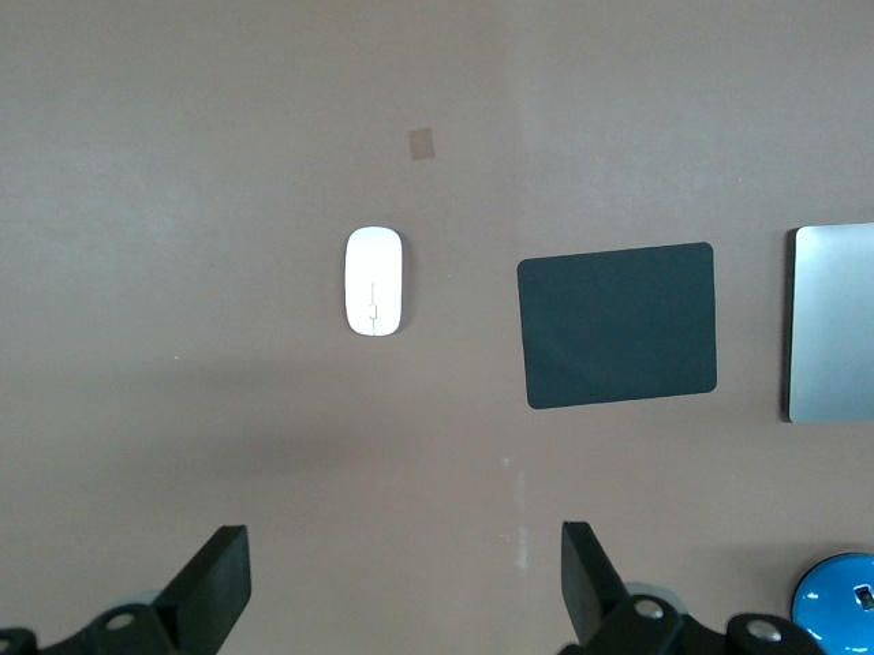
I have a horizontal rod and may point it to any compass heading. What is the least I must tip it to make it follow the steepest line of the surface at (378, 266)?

1°

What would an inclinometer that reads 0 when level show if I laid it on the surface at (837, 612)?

2°

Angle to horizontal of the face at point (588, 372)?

0°

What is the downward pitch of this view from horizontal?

81°

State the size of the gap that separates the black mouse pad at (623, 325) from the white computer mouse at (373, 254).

12.0 centimeters

